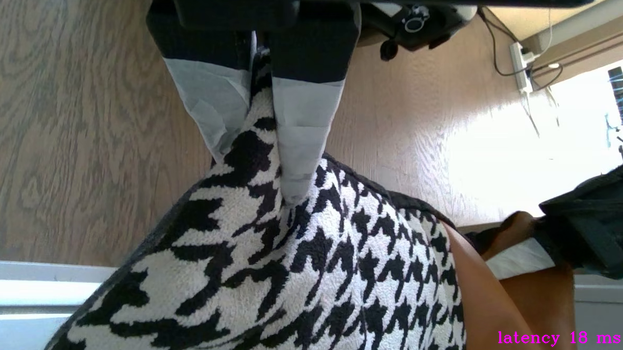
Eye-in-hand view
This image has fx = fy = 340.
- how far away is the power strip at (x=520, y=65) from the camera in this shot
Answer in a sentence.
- It's 1.263 metres away.
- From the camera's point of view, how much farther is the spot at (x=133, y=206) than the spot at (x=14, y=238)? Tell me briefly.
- Around 0.067 metres, I think.
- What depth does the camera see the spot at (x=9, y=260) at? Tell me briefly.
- 0.304 metres, roughly.
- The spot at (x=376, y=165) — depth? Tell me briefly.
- 0.655 metres or so.
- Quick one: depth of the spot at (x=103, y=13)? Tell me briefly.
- Around 0.408 metres.
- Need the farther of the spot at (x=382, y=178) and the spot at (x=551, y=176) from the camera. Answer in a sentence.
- The farther one is the spot at (x=551, y=176).
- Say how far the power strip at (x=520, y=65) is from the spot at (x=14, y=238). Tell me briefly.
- Best guess: 1.497 metres.
